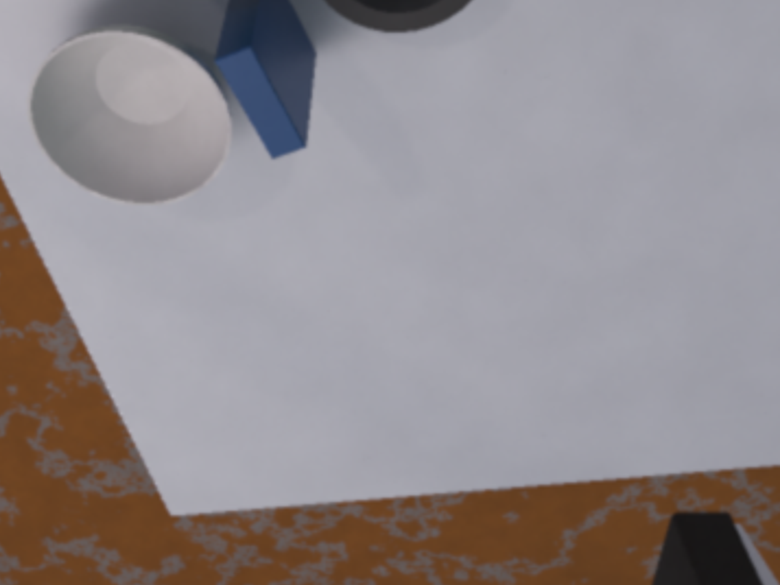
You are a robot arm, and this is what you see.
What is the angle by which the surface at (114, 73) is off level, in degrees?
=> 0 deg
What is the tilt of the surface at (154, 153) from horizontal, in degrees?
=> 48 deg
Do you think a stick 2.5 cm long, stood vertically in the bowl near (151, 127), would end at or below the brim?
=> yes
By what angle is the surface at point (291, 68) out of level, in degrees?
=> 90 deg
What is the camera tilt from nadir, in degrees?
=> 42 deg
